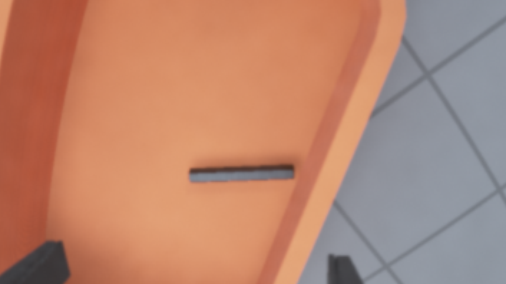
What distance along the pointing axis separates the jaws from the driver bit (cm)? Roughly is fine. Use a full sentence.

The driver bit lies ahead of the gripper tips, along the gripper axis, by 7 centimeters.

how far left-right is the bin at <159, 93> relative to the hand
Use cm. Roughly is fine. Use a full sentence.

Relative to the jaws, the side-to-side position of the bin is 3 centimeters to the left.

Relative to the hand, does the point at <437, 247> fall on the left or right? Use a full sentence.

With the gripper as reference, the point at <437, 247> sits to the right.

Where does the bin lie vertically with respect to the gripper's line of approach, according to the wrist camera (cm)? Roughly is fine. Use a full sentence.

Aligning the fingers with the bin, as seen in the wrist camera, takes a vertical move of 3 centimeters up.

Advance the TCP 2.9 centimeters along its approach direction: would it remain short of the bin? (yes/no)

Yes

